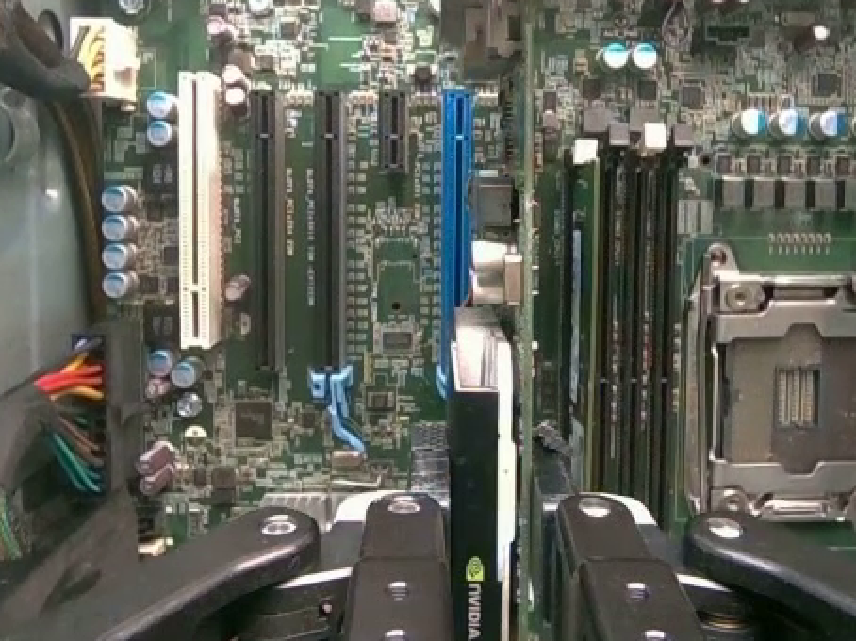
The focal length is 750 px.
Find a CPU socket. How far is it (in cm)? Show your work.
Location: (798, 361)
Edge pixels: (793, 520), (796, 275)
Size in the image = √((796 - 793)² + (520 - 275)²) = 245 px
Physical size ≈ 8.3 cm
Distance from the camera = focal length · physical size / size in the image = 750 · 8.3 / 245 = 25.4 cm
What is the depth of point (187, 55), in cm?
24.0
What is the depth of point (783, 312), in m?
0.244
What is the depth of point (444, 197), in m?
0.240
